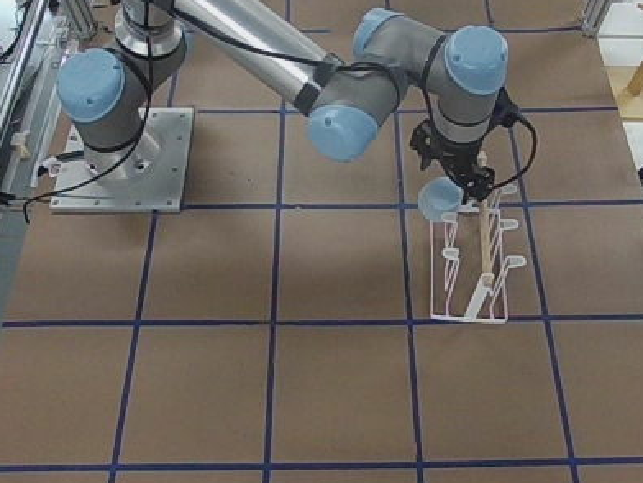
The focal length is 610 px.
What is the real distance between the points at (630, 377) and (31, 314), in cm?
103.3
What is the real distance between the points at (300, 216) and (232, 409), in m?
0.384
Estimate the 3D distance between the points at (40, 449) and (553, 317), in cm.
87.7
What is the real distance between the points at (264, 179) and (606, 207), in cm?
66.9
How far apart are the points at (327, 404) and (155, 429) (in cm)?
28.0
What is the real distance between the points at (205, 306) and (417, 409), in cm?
40.9
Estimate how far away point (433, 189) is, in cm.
101.2
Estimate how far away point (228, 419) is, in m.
0.979
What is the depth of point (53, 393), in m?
1.002
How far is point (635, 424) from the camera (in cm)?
97.1
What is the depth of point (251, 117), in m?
1.293
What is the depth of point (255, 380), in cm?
101.1
